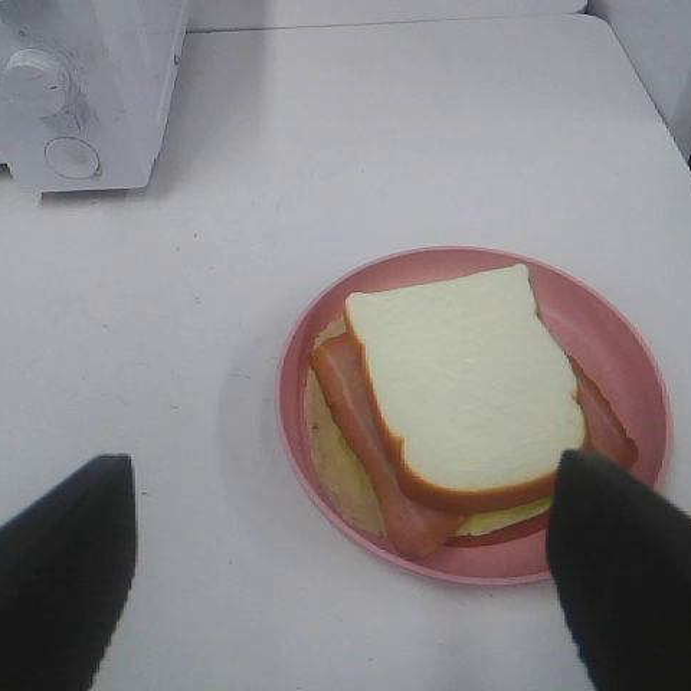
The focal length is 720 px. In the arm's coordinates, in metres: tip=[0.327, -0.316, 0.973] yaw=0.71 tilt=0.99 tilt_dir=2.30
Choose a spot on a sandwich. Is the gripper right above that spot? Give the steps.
Sandwich: at (446, 402)
Where the gripper would land: below the picture
Offset right in the picture ≈ 0.052 m
Offset up in the picture ≈ 0.129 m
Picture right, in the arm's axes = (cos(yaw), sin(yaw)) = (cos(0.71), sin(0.71)) = (0.758, 0.652)
Picture up, in the arm's axes = (-sin(yaw), cos(yaw)) = (-0.652, 0.758)
Move = offset right * picture right + offset up * picture up = 0.052 * (0.758, 0.652) + 0.129 * (-0.652, 0.758) = (-0.045, 0.132) m
New position = tip + move = (0.327, -0.316) + (-0.045, 0.132) = (0.282, -0.184) m
Distance to move = sqrt((-0.045)^2 + 0.132^2) = 0.139 m
Lined up (within 0.02 m)? 0.139 >= 0.02, so no
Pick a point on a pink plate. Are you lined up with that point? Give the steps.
Pink plate: at (593, 331)
Where the gripper would land: below the picture
Offset right in the picture ≈ 0.148 m
Offset up in the picture ≈ 0.193 m
Picture right, in the arm's axes = (cos(yaw), sin(yaw)) = (cos(0.71), sin(0.71)) = (0.758, 0.652)
Picture up, in the arm's axes = (-sin(yaw), cos(yaw)) = (-0.652, 0.758)
Move = offset right * picture right + offset up * picture up = 0.148 * (0.758, 0.652) + 0.193 * (-0.652, 0.758) = (-0.014, 0.243) m
New position = tip + move = (0.327, -0.316) + (-0.014, 0.243) = (0.313, -0.073) m
Distance to move = sqrt((-0.014)^2 + 0.243^2) = 0.243 m
Lined up (within 0.02 m)? 0.243 >= 0.02, so no
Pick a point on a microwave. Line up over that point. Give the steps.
Microwave: at (52, 89)
Where the gripper would land: below the picture
Offset right in the picture ≈ -0.173 m
Offset up in the picture ≈ 0.327 m
Picture right, in the arm's axes = (cos(yaw), sin(yaw)) = (cos(0.71), sin(0.71)) = (0.758, 0.652)
Picture up, in the arm's axes = (-sin(yaw), cos(yaw)) = (-0.652, 0.758)
Move = offset right * picture right + offset up * picture up = -0.173 * (0.758, 0.652) + 0.327 * (-0.652, 0.758) = (-0.344, 0.135) m
New position = tip + move = (0.327, -0.316) + (-0.344, 0.135) = (-0.017, -0.181) m
Distance to move = sqrt((-0.344)^2 + 0.135^2) = 0.370 m
Already lined up (within 0.02 m)? 0.370 >= 0.02, so no
